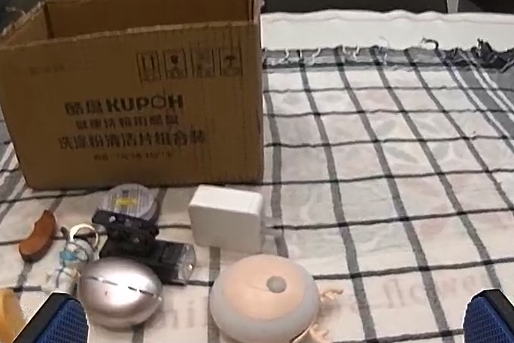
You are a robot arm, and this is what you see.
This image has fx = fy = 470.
Question: After mirroring the image left-to-right, would the white adapter sit to the right or left of the black gadget?
Answer: Left

Question: Splitting the image down the middle and listing items per half, on which half's list, left or right, does the black gadget appear?
Answer: Left

Question: After spinning the image half a turn, is the silver egg-shaped case at (120,292) on the left-hand side?
Answer: No

